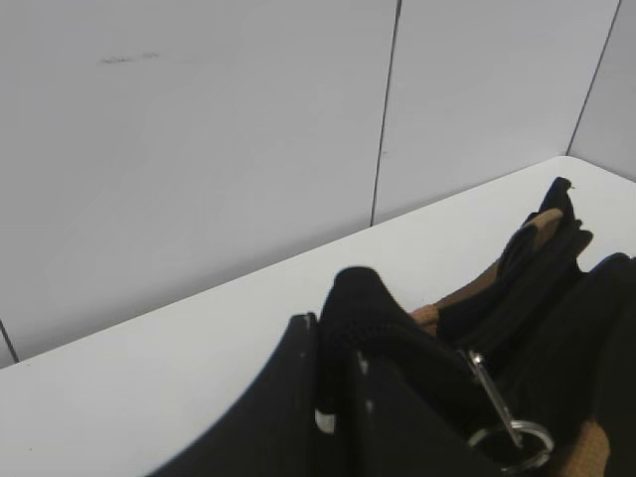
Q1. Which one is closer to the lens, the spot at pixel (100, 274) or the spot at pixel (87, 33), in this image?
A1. the spot at pixel (87, 33)

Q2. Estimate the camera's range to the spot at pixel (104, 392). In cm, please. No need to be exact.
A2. 35 cm

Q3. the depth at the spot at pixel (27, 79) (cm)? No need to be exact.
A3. 31 cm

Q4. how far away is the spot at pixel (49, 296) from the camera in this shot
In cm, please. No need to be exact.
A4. 39 cm

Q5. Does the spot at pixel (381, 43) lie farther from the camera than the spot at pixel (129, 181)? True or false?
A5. true

